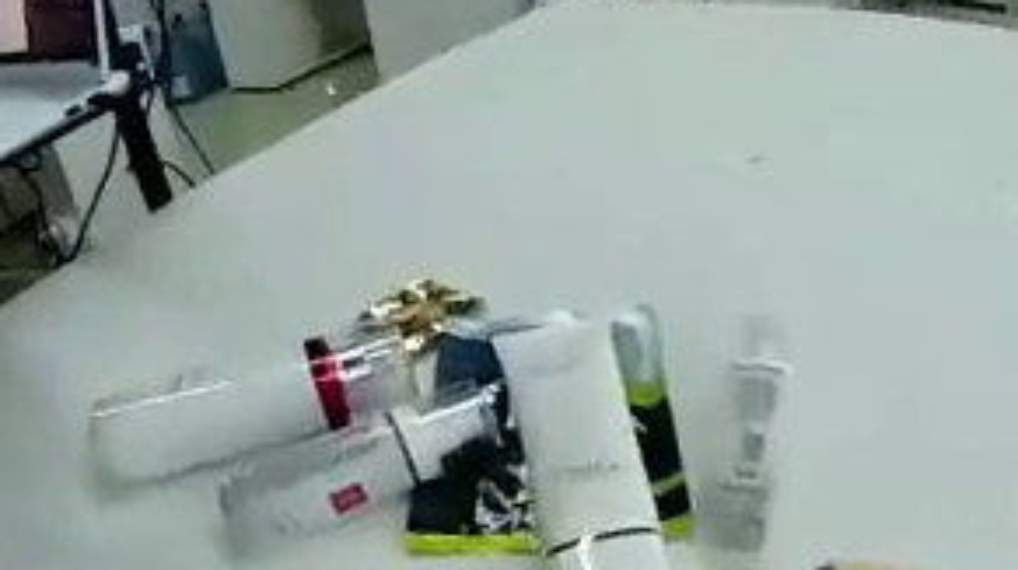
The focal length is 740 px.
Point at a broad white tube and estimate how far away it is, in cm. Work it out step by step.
Location: (585, 491)
Opposite edges: (532, 499), (645, 473)
Span in pixels = sqrt((645 - 532)**2 + (499 - 473)**2) = 116 px
Real span ~ 4.4 cm
Depth = focal length * real span / span in pixels = 740 * 4.4 / 116 = 28.1 cm
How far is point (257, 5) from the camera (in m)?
3.634
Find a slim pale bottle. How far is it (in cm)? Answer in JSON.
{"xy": [743, 442], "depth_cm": 26.2}
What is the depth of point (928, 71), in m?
0.652
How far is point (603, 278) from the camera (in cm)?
43.4
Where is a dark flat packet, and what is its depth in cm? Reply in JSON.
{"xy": [456, 515], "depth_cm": 29.3}
